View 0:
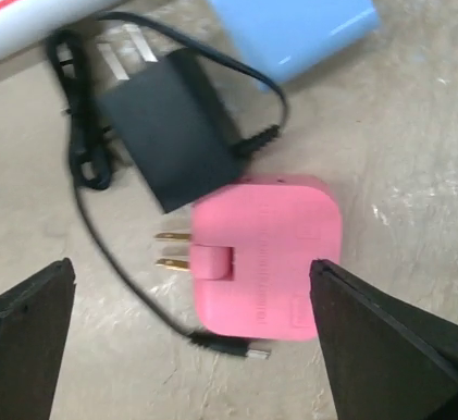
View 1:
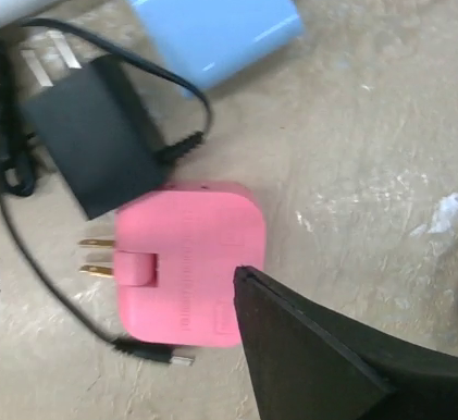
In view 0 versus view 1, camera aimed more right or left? Left
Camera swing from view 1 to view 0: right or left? Left
